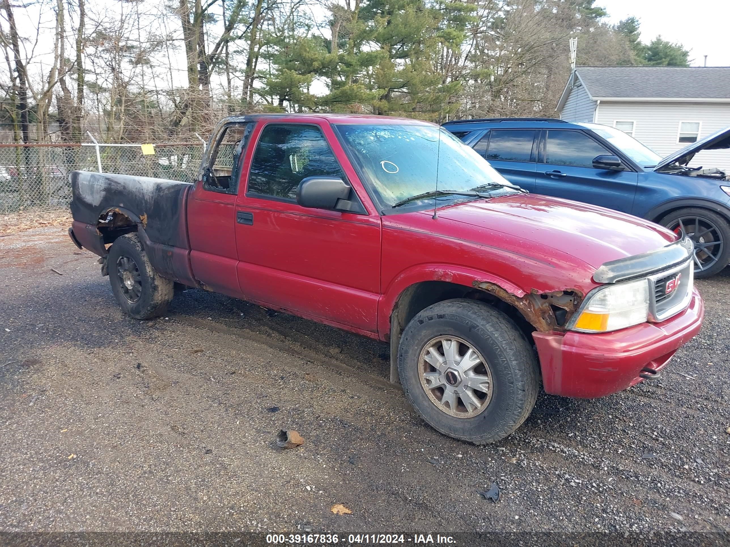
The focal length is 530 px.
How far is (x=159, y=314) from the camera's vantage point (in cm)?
523

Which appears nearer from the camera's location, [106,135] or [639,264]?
[639,264]

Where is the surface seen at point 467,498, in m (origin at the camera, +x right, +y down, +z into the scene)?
(0.51, 1.12, 2.66)

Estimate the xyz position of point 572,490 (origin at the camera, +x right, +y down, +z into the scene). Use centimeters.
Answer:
(105, 110, 270)

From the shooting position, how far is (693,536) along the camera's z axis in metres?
2.37

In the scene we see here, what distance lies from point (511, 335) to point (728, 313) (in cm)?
372

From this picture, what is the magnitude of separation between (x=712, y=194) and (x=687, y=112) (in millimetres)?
19220

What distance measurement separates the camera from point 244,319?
5.29m

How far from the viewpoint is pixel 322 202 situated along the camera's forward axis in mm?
3318

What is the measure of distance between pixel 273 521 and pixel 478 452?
3.99 feet

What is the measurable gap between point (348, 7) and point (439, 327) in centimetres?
2289

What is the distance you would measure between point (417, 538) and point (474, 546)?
0.25 meters

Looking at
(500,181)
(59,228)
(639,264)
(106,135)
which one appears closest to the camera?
(639,264)

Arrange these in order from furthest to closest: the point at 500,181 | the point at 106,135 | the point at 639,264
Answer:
the point at 106,135 > the point at 500,181 > the point at 639,264

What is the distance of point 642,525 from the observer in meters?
2.45

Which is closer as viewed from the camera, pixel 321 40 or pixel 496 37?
pixel 321 40

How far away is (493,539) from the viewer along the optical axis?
94.0 inches

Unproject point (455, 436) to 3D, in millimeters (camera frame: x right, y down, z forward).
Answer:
(526, 945, 3090)

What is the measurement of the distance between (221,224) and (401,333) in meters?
1.80

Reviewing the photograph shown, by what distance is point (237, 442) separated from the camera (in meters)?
3.14

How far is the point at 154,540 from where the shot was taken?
2383mm

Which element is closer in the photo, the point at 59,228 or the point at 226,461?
the point at 226,461

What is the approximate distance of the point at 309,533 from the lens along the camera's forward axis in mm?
2428
